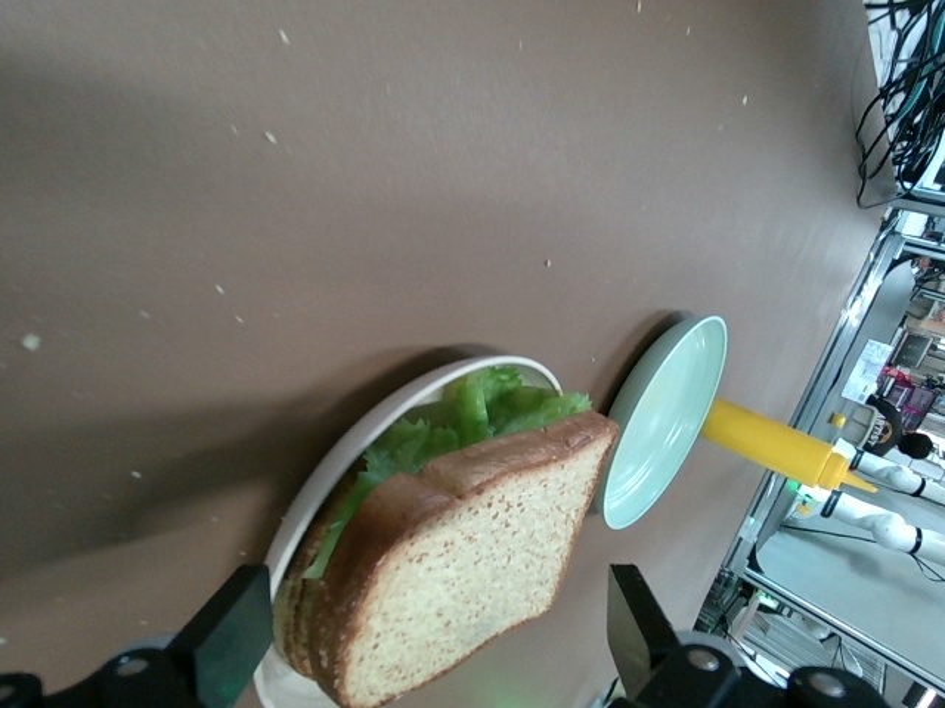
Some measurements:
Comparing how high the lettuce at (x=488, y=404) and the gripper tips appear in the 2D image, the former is higher.
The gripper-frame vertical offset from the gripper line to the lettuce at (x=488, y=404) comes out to 3 centimeters up.
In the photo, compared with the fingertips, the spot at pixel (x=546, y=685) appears lower.
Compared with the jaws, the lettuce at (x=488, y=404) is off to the right.
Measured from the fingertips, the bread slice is 5 centimeters away.
